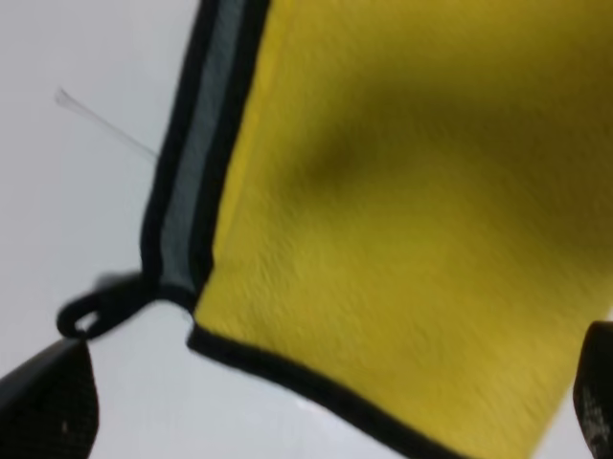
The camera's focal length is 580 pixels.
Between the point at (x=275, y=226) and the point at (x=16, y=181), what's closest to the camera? point at (x=275, y=226)
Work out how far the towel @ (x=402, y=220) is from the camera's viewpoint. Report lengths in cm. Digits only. 18.3
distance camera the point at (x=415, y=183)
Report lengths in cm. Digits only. 18.1
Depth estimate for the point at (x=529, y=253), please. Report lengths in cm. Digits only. 17.2
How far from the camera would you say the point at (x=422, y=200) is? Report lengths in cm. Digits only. 18.1
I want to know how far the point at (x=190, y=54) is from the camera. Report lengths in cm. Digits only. 21.4
